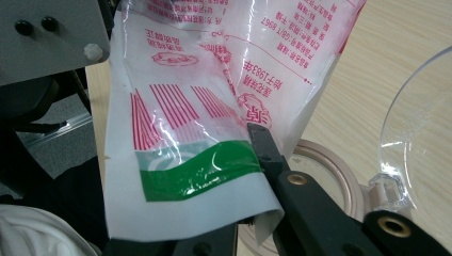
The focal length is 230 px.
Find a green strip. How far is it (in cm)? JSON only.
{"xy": [226, 161], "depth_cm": 7.4}
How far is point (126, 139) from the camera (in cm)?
7.6
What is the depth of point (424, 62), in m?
0.30
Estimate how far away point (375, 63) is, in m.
0.32
